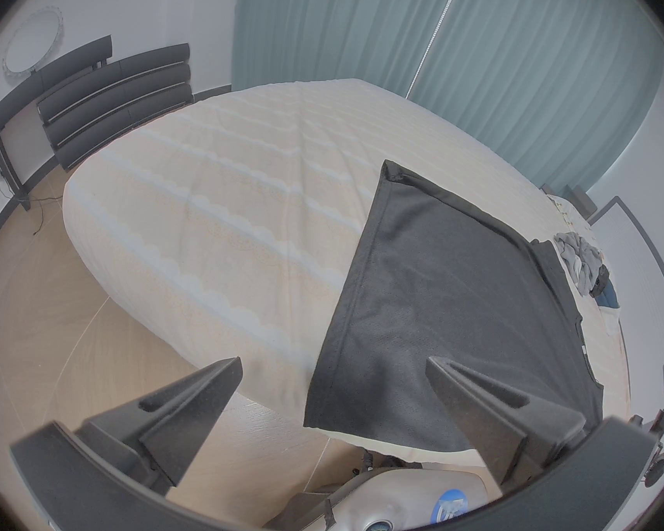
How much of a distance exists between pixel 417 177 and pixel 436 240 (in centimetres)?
12.2

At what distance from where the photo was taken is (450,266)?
0.755 feet

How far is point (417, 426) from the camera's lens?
0.134 metres

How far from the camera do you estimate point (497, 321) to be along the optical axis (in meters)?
0.206

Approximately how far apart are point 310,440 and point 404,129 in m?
0.879

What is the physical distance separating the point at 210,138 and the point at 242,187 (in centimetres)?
14.8

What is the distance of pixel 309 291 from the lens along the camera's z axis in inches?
6.77

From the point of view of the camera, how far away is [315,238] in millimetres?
203

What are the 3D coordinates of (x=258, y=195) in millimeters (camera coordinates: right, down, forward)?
(-84, -80, 213)

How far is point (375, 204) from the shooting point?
25.3 centimetres

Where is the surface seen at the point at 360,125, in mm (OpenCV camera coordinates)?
(69, -332, 415)

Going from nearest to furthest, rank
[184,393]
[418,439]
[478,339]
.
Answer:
[184,393]
[418,439]
[478,339]

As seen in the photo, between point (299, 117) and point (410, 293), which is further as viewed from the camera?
point (299, 117)

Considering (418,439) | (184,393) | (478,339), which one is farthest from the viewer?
(478,339)

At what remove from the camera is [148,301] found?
5.35 inches

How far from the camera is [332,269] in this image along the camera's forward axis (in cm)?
19.0

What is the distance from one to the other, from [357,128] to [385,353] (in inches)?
17.78

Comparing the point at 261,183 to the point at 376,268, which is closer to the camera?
the point at 376,268

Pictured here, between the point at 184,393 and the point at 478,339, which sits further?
the point at 478,339

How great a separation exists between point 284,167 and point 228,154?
0.281 feet

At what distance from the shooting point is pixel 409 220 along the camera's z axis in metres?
0.253

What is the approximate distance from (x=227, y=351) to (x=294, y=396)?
0.200 ft

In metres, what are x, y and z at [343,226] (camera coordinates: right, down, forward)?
(0.012, -0.044, 0.222)
